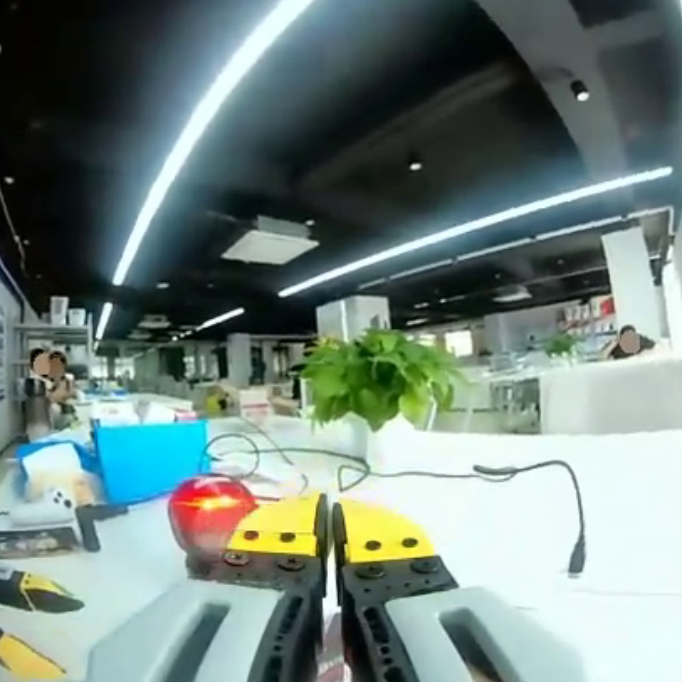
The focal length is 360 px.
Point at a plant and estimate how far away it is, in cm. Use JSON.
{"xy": [380, 375], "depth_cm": 72.5}
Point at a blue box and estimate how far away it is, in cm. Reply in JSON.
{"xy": [145, 459], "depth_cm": 52.5}
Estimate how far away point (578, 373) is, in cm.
84.7
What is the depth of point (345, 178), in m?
3.18
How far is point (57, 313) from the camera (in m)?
3.96
